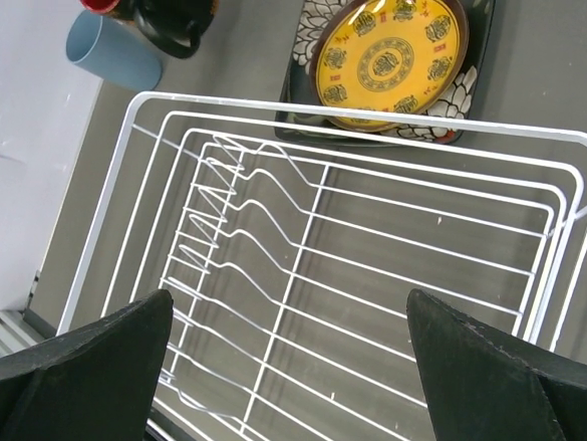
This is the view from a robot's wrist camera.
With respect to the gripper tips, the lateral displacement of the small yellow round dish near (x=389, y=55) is 9.2 cm to the right.
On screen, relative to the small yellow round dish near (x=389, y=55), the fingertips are lower.
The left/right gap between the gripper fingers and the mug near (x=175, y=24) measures 12.3 cm to the left.
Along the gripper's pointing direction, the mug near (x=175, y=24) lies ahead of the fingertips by 35.1 cm.
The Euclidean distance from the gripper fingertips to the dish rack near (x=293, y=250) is 26.0 cm.
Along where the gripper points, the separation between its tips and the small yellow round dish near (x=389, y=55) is 30.0 cm.
